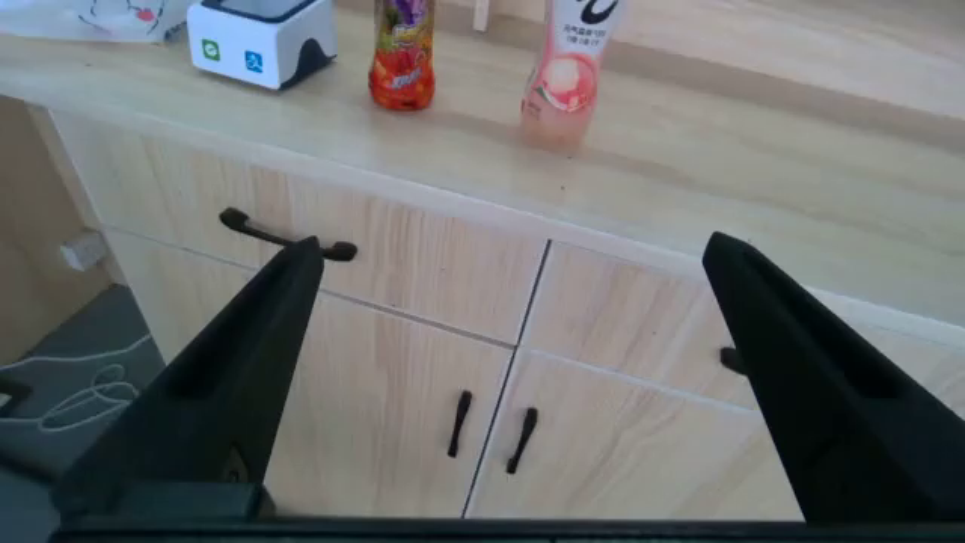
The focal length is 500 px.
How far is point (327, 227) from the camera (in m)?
0.431
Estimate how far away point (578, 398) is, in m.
0.511
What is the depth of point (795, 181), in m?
0.498
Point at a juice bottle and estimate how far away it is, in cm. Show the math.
Location: (403, 55)
Edges: (373, 55), (433, 56)
Span in pixels = sqrt((433 - 373)^2 + (56 - 55)^2) = 60 px
Actual span ≈ 5.4 cm
Depth = focal length * actual span / span in pixels = 500 * 5.4 / 60 = 45.0 cm
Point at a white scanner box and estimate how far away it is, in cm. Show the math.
Location: (260, 36)
Edges: (189, 45), (336, 45)
Span in pixels = 336 - 189 = 147 px
Actual span ≈ 13.8 cm
Depth = focal length * actual span / span in pixels = 500 * 13.8 / 147 = 46.9 cm
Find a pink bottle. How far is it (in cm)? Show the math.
Location: (569, 68)
Edges: (539, 59), (597, 75)
Span in pixels = sqrt((597 - 539)^2 + (75 - 59)^2) = 60 px
Actual span ≈ 4.9 cm
Depth = focal length * actual span / span in pixels = 500 * 4.9 / 60 = 40.8 cm
